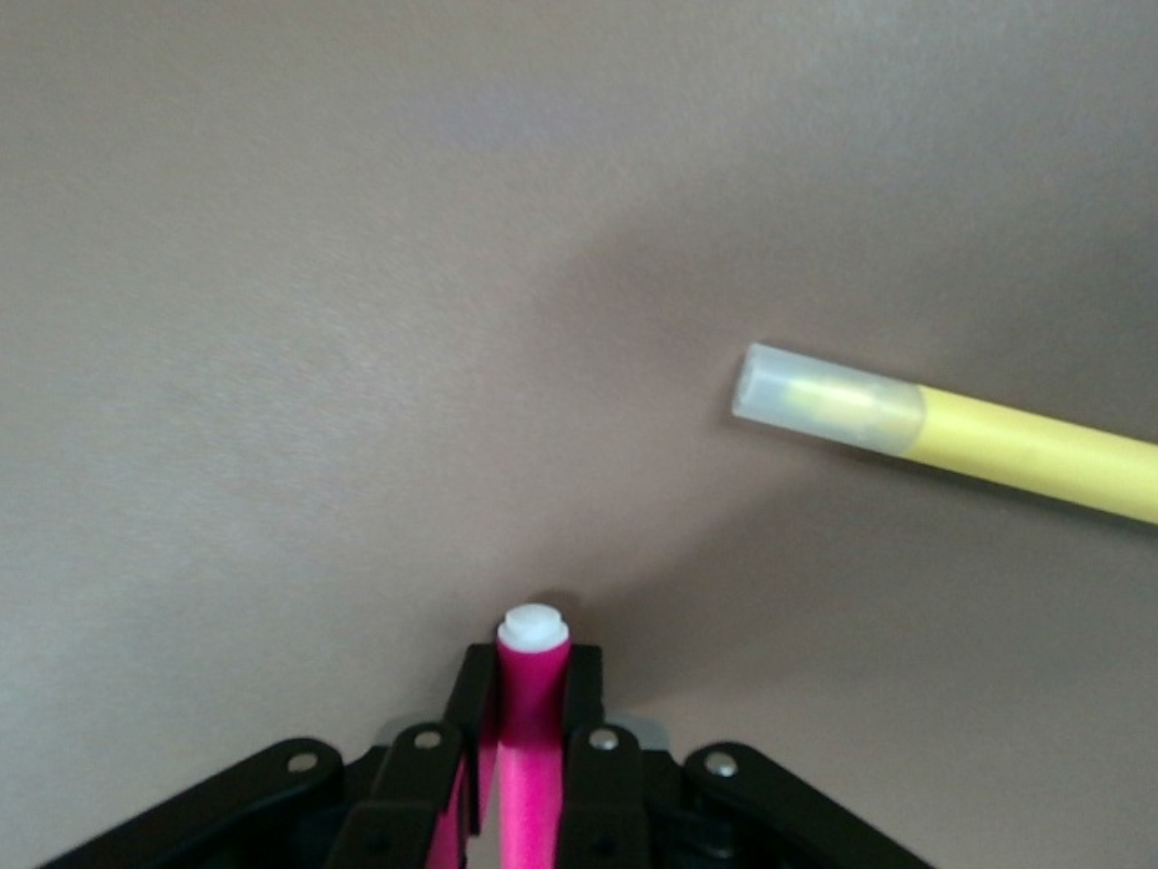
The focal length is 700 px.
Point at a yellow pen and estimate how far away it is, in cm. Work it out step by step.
Location: (961, 429)
Edges: (942, 469), (961, 396)
Span in pixels = √((961 − 942)² + (469 − 396)²) = 75 px
Actual span ≈ 1.6 cm
Distance = focal length × actual span ÷ span in pixels = 700 × 1.6 ÷ 75 = 14.9 cm
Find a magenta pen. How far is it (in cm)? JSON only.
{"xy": [532, 725], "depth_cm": 15.0}
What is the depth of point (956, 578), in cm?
15.9
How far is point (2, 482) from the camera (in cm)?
16.6
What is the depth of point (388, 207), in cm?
15.3
